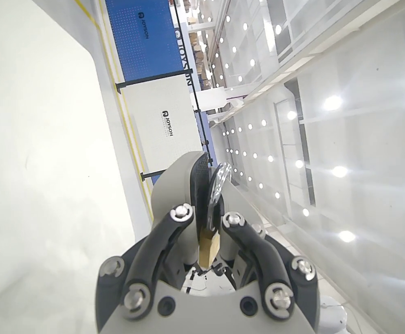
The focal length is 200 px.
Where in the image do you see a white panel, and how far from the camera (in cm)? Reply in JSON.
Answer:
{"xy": [162, 118], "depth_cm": 296.9}

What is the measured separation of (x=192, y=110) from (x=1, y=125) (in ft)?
9.317

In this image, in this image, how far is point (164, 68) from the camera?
290.1 cm

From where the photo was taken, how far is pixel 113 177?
56.9cm

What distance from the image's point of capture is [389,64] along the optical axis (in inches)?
163.19

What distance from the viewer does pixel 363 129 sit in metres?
5.048

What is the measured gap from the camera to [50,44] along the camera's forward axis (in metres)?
0.382

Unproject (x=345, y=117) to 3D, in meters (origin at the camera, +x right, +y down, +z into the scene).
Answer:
(4.242, -1.465, 5.497)

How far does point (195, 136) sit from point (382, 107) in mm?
4974

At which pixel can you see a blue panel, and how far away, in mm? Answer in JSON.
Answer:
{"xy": [138, 37], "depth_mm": 2853}

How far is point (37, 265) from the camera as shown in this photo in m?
0.256

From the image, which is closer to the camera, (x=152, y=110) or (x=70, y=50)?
(x=70, y=50)

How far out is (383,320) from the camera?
195.42 inches

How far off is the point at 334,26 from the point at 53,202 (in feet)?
21.490

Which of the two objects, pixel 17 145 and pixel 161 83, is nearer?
pixel 17 145

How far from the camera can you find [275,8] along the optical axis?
6.469m

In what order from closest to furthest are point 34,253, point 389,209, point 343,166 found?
point 34,253, point 389,209, point 343,166

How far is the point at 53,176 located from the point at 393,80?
6424 mm

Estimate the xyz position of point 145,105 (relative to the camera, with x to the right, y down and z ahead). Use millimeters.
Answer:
(-848, -915, 2939)
